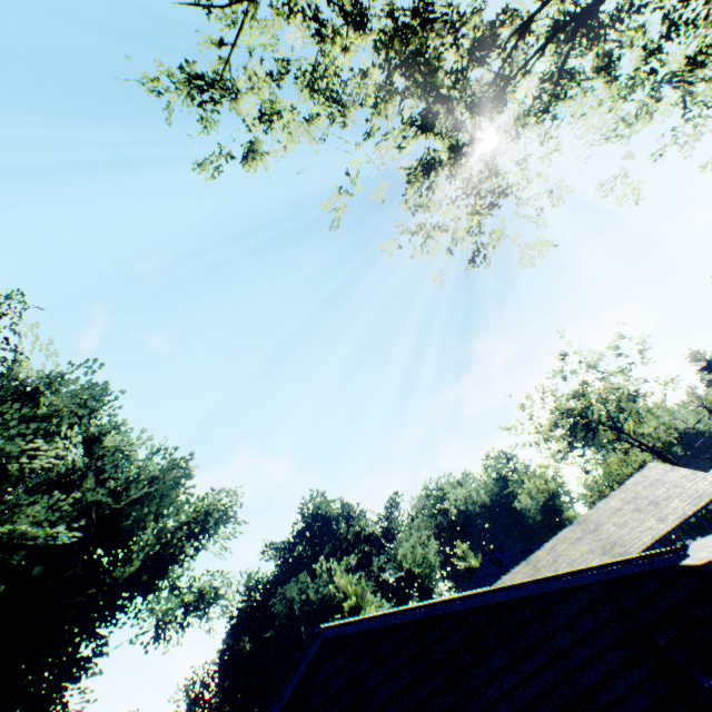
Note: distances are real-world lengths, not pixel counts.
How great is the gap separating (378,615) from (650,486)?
15.7 meters

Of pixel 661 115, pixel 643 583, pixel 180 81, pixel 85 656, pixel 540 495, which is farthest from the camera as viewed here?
pixel 540 495

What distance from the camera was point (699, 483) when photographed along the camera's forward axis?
13.6m

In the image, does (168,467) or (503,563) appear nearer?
(168,467)

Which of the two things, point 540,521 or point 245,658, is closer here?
point 245,658

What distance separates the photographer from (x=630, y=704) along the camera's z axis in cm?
530

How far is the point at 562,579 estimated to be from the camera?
5910mm

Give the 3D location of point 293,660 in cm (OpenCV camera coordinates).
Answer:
(-625, 3026, 3541)

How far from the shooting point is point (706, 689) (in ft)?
17.5

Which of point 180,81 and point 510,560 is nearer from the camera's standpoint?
point 180,81

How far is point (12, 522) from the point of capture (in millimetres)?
19875

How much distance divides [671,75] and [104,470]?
34.5 metres

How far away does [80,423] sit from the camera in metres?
27.8

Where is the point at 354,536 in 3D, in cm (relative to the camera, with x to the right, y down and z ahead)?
(-23, 2442, 4809)

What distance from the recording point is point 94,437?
27.1 metres

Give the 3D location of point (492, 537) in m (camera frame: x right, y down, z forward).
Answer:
(28.73, 38.35, 75.06)

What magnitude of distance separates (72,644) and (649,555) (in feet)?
132

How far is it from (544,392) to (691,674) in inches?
1584

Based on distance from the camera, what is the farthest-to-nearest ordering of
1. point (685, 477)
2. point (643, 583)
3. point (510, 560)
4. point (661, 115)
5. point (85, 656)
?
point (510, 560), point (85, 656), point (685, 477), point (661, 115), point (643, 583)

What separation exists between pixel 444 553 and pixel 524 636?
84.6 m

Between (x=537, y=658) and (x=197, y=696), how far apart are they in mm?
44894

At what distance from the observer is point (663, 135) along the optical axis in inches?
401

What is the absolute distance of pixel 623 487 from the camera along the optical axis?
58.5 feet
